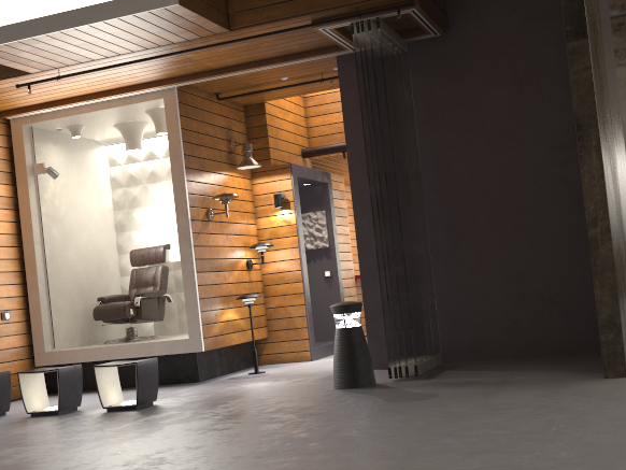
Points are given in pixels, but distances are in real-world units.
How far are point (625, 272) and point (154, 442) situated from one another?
185 inches

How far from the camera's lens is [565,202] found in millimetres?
8514

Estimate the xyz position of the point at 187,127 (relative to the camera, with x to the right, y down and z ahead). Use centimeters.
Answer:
(-129, -110, 986)

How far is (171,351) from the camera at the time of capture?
9.67 meters

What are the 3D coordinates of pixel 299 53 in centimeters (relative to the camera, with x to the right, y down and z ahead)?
(-13, -171, 907)

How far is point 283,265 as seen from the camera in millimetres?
11122

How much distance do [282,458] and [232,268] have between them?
5854mm

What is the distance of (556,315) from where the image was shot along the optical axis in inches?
336

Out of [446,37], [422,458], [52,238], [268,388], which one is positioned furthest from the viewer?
[52,238]

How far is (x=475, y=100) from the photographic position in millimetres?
8805

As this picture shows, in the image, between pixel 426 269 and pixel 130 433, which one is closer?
pixel 130 433

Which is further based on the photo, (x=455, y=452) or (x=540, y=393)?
(x=540, y=393)

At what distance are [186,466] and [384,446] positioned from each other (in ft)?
3.30

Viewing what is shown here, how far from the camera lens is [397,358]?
7875 millimetres

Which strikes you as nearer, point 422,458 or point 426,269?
point 422,458

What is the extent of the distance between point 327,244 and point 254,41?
4.25 meters

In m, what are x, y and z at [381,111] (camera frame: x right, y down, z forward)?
(0.57, -1.03, 7.95)

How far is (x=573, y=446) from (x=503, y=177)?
4774 mm

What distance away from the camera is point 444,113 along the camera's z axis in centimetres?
890

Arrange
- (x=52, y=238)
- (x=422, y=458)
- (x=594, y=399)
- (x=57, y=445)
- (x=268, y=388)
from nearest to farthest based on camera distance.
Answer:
(x=422, y=458)
(x=594, y=399)
(x=57, y=445)
(x=268, y=388)
(x=52, y=238)

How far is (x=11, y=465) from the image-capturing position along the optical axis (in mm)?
5468

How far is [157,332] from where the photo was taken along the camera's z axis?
38.1 feet

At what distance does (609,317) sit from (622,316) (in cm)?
25
